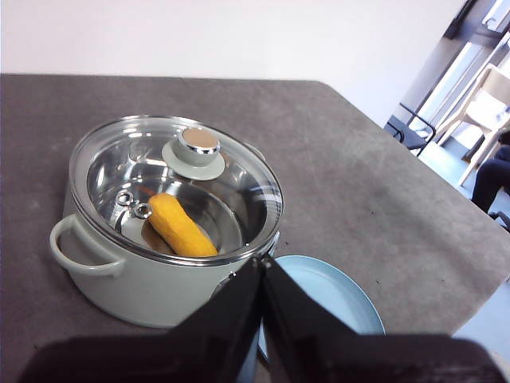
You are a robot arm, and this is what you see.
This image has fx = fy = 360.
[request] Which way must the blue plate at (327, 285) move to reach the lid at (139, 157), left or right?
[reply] left
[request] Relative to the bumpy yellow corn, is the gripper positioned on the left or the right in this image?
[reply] right
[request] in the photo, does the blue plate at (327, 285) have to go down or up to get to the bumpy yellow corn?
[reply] up
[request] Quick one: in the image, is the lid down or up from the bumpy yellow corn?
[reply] up
